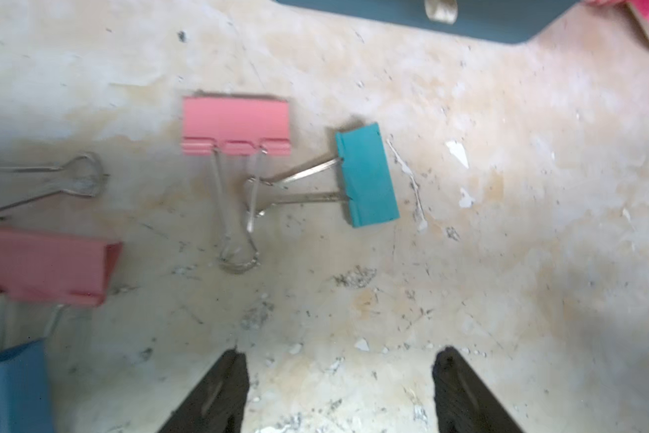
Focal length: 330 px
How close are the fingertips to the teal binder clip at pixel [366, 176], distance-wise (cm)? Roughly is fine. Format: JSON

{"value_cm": 10}

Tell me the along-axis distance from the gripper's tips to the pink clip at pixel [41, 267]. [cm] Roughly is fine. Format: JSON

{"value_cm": 4}

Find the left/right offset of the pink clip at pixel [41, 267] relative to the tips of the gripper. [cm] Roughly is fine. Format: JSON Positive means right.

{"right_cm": -12}

